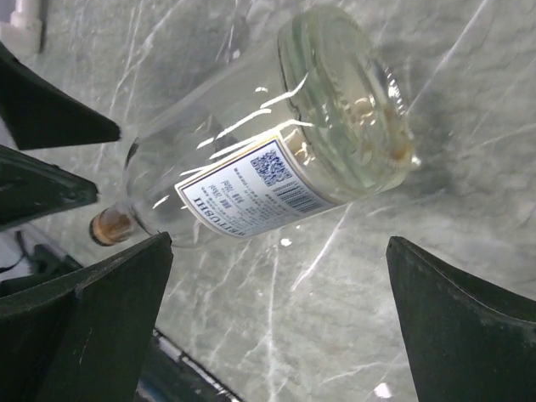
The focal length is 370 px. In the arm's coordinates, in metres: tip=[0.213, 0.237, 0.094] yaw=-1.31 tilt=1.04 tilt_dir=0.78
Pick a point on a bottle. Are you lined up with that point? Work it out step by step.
Bottle: at (281, 143)
Where the gripper would land, going straight down: (373, 227)
Gap right in the picture: about 0.005 m (as if seen from straight overhead; perspective puts the point's pixel left of the landing spot)
Gap up in the picture: about 0.040 m
Picture right, in the arm's axes = (cos(yaw), sin(yaw)) = (cos(-1.31), sin(-1.31)) = (0.258, -0.966)
Picture up, in the arm's axes = (-sin(yaw), cos(yaw)) = (0.966, 0.258)
Move = gap right * picture right + gap up * picture up = 0.005 * (0.258, -0.966) + 0.040 * (0.966, 0.258) = (0.040, 0.005) m
Target = tip + move = (0.213, 0.237) + (0.040, 0.005) = (0.253, 0.242) m
Distance to move = sqrt(0.040^2 + 0.005^2) = 0.040 m
Lined up (within 0.02 m)? 0.040 >= 0.02, so no
